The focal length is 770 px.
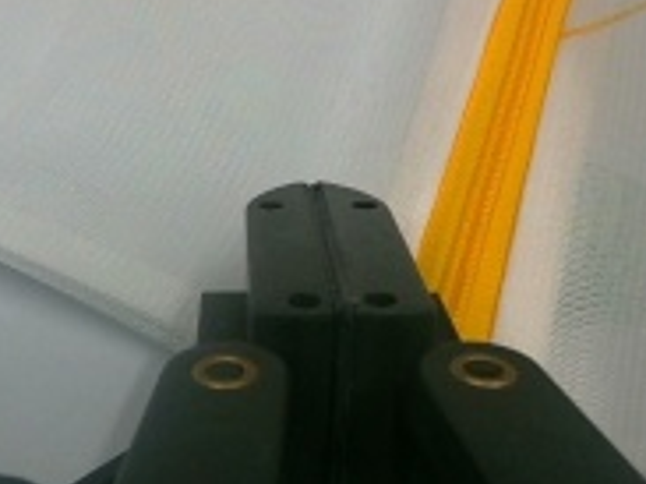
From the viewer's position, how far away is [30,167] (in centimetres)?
11.4

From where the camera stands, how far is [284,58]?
132mm

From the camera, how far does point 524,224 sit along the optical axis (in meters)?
0.121

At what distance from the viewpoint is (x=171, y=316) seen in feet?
0.345

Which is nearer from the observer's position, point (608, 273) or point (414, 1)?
point (608, 273)

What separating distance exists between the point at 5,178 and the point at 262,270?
0.062 metres

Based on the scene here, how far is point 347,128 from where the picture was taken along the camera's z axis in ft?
0.415

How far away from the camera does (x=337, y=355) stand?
0.064 metres

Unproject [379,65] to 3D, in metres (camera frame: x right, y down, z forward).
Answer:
(0.009, -0.030, 0.134)

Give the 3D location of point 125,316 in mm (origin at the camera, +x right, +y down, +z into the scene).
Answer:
(-28, 10, 105)

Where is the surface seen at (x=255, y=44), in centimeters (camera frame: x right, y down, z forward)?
(-1.2, -3.4, 13.3)

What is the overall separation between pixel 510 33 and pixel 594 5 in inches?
0.79

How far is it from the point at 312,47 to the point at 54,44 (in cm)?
4.4

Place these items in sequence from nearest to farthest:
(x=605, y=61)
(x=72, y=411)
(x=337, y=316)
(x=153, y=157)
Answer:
(x=337, y=316), (x=72, y=411), (x=153, y=157), (x=605, y=61)

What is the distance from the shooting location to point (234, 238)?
113 mm

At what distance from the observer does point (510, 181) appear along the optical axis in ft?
0.406

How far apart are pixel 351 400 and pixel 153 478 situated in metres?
0.022

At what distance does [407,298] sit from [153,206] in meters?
0.059

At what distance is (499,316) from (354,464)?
44 millimetres

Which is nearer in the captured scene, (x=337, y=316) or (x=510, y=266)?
(x=337, y=316)

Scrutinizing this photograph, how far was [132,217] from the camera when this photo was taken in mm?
113

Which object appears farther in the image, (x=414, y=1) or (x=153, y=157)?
(x=414, y=1)

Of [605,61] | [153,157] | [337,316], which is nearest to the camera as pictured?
[337,316]
